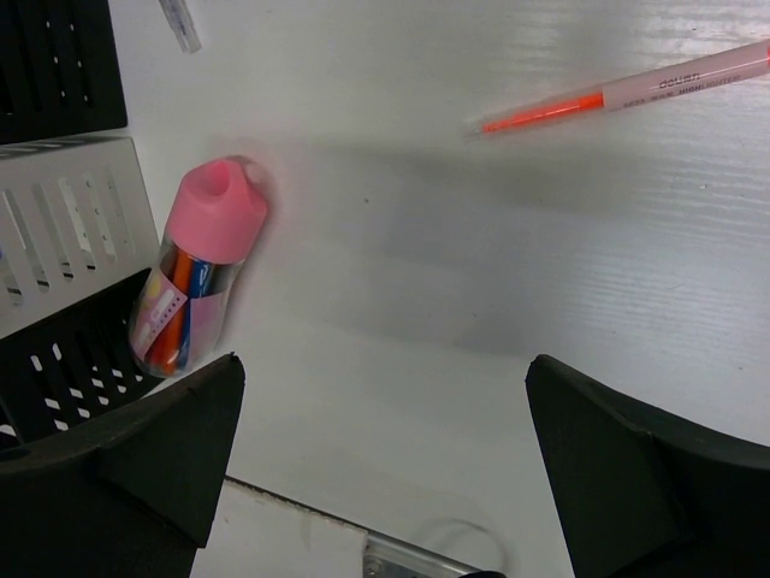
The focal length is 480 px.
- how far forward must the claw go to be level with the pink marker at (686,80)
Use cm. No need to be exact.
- About 8 centimeters.
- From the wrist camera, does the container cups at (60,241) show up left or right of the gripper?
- Should be left.
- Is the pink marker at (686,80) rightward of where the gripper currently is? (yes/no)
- yes
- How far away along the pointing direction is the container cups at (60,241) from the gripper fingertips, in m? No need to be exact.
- Still 0.09 meters.
